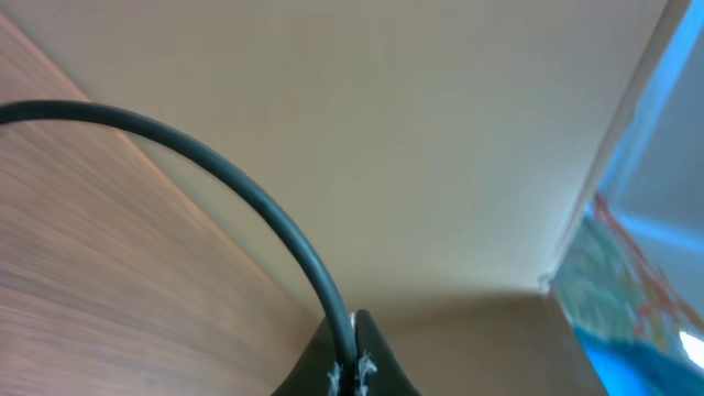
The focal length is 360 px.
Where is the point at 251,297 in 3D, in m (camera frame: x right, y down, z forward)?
(-0.205, 0.199, 0.720)

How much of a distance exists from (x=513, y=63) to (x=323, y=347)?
0.548 metres

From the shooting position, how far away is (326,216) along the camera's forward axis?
28.13 inches

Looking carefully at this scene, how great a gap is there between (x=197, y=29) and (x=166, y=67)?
0.220 ft

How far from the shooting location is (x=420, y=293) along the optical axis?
1068mm

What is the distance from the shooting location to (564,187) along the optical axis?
76.7cm

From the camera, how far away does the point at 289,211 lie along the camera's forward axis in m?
0.685

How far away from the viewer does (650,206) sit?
217.1cm

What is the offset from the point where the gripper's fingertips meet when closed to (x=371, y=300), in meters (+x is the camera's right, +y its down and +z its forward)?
(0.056, 0.267, 0.960)

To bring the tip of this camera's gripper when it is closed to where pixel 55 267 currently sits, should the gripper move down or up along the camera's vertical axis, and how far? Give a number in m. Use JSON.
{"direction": "down", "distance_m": 0.033}

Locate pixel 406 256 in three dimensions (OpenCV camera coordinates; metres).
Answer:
(0.134, 0.143, 0.890)

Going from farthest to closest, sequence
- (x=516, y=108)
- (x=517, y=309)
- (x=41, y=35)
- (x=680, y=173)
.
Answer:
(x=680, y=173) > (x=517, y=309) > (x=516, y=108) > (x=41, y=35)

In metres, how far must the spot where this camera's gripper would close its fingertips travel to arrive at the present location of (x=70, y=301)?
0.383

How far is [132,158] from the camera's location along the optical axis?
490 mm

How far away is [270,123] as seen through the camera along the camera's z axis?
52.4cm

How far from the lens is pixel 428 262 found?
3.046 feet

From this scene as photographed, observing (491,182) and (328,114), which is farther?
(491,182)

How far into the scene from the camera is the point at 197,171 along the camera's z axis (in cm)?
57.6

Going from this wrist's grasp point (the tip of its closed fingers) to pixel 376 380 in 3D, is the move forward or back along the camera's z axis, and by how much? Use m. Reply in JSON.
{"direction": "back", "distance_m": 0.037}

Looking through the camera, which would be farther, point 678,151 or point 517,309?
point 678,151

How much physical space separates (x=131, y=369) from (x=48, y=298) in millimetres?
124

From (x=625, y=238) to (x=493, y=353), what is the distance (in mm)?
2238

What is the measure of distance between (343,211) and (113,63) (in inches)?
17.17

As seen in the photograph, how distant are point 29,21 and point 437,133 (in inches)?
21.06

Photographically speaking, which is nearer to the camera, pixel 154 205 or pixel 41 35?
pixel 41 35

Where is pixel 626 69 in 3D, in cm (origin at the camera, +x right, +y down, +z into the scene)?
(42.9, -20.3, 55.2)

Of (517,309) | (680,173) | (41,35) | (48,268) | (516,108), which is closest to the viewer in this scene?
(48,268)
